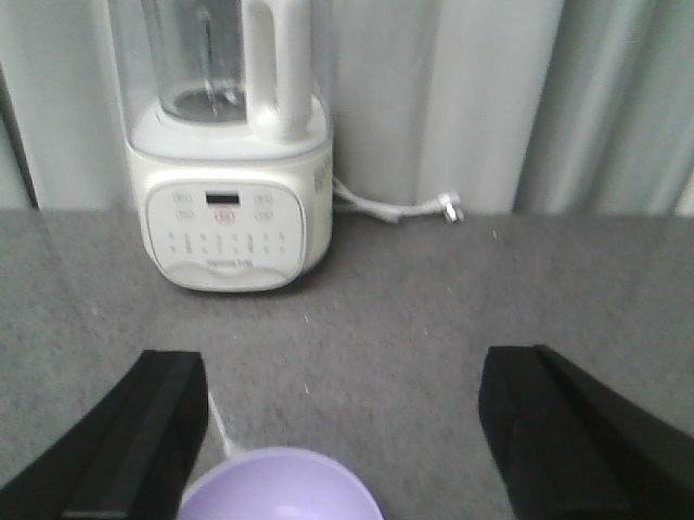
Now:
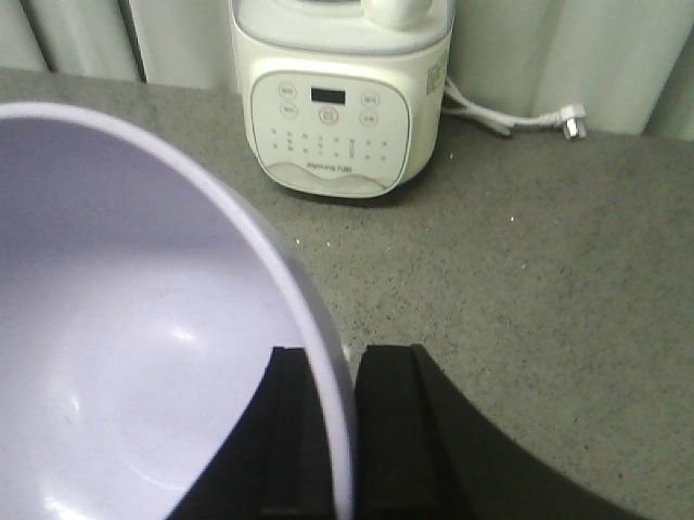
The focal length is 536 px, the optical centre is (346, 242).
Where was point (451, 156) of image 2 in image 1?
[348, 245]
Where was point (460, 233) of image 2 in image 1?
[364, 311]
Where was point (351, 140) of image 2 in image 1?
[249, 236]
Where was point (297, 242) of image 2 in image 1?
[202, 338]
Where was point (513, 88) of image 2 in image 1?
[394, 182]
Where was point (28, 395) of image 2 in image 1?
out of view
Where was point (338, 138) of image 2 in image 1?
[236, 235]
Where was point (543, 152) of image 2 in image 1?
[430, 233]
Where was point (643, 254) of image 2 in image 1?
[529, 308]
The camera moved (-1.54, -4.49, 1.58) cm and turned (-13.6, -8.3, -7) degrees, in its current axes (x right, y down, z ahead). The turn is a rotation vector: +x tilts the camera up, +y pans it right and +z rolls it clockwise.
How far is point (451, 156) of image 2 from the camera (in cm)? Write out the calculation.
Same point in image 1: (348, 245)
Lens distortion: small
Without the rotation = (348, 245) rotated by (13.6, 8.3, 7) degrees = (435, 120)
Disparity in y = 120 - 156 = -36 px
Pixels from centre = 120 - 242 = -122 px
Depth = (focal length · move down - pixels from centre · move ahead) / disparity = (536 · (-4.49) - (-122) · 1.58) / (-36) = (-2406.64 - (-192.76)) / (-36) = -2213.88 / (-36) = 61.5 cm
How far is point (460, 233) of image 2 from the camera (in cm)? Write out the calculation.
Same point in image 1: (364, 311)
Lens distortion: small
Without the rotation = (364, 311) rotated by (13.6, 8.3, 7) degrees = (442, 190)
Disparity in y = 190 - 233 = -43 px
Pixels from centre = 190 - 242 = -52 px
Depth = (focal length · move down - pixels from centre · move ahead) / disparity = (536 · (-4.49) - (-52) · 1.58) / (-43) = (-2406.64 - (-82.16)) / (-43) = -2324.48 / (-43) = 54.1 cm
